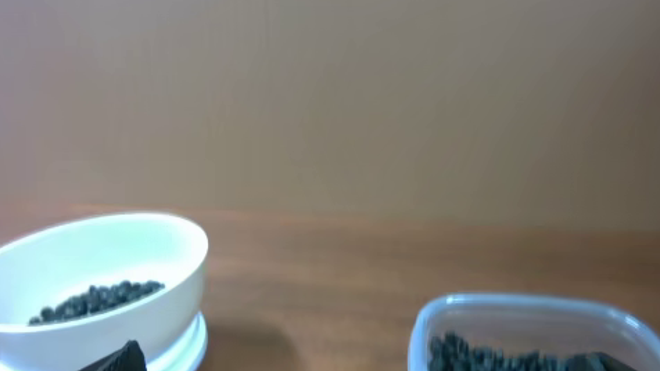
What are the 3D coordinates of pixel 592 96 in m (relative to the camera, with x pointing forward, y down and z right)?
(0.523, -0.108, 0.318)

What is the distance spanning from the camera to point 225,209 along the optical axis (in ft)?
2.262

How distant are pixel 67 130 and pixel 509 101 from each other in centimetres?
63.4

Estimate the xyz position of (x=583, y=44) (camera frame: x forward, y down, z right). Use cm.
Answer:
(50.8, -16.4, 29.5)

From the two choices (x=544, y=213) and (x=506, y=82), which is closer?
(x=506, y=82)

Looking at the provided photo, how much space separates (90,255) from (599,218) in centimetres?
59.4

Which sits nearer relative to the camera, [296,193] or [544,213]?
[544,213]

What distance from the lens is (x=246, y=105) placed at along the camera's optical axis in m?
0.627

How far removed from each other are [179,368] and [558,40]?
1.703 ft

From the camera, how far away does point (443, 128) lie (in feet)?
1.895

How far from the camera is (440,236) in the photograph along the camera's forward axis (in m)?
0.576

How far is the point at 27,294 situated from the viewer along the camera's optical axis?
1.225 feet

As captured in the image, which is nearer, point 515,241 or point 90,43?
point 515,241

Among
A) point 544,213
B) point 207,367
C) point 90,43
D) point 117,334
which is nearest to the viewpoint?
point 117,334

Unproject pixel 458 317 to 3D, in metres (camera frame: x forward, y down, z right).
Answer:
(0.322, 0.098, 0.095)

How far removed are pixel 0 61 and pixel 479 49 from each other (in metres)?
0.667

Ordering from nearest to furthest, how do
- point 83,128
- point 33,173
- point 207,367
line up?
1. point 207,367
2. point 83,128
3. point 33,173

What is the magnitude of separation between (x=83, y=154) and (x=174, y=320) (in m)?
0.492

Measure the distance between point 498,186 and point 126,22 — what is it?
53.9 centimetres

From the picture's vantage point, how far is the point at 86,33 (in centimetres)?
64.2

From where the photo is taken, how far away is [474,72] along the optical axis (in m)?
0.546

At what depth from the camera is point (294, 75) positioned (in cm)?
59.8

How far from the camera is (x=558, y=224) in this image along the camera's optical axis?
58.6cm
